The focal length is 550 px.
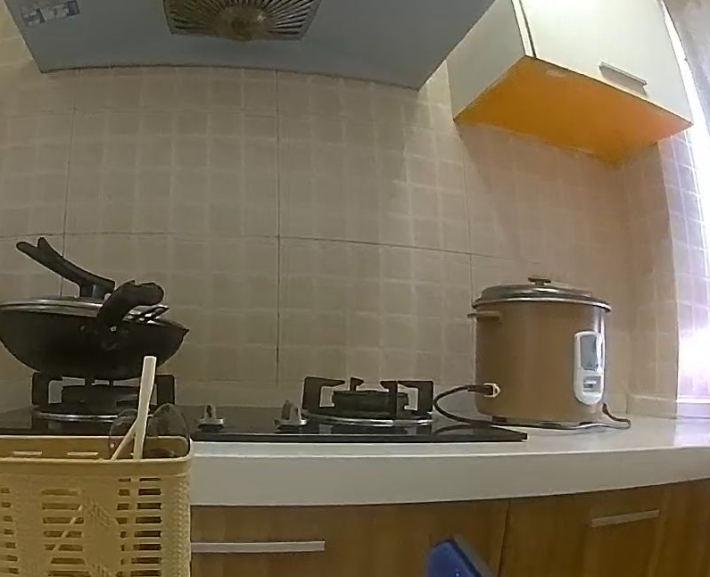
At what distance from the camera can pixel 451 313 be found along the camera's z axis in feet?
4.06

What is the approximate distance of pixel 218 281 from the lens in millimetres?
1096

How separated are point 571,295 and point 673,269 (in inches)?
21.55

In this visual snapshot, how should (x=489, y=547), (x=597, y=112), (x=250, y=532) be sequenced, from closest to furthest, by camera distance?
(x=250, y=532)
(x=489, y=547)
(x=597, y=112)

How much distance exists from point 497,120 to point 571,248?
0.37 m

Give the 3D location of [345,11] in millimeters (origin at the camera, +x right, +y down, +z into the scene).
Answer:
(15, -562, 1018)

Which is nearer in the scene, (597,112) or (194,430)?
(194,430)

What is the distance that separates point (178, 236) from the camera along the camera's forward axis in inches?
42.75

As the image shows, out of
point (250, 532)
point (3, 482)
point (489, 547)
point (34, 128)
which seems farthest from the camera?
point (34, 128)

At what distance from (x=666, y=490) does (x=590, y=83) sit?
2.637 feet

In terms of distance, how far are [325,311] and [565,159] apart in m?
0.81

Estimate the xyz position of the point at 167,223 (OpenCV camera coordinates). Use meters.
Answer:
(-0.378, -0.142, 1.083)

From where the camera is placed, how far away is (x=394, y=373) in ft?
3.87

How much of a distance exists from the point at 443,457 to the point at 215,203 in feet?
2.52

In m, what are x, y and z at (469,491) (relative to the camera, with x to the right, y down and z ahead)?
(0.131, 0.209, 0.556)

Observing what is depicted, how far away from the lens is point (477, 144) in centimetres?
132.4

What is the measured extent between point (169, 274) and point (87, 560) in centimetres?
87.2

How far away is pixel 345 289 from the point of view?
1172 mm

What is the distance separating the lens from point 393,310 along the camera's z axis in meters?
1.20

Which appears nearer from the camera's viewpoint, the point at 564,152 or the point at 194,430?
the point at 194,430

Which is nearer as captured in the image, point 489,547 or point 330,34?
point 489,547

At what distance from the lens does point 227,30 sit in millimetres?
977

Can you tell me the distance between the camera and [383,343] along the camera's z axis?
1.18 m
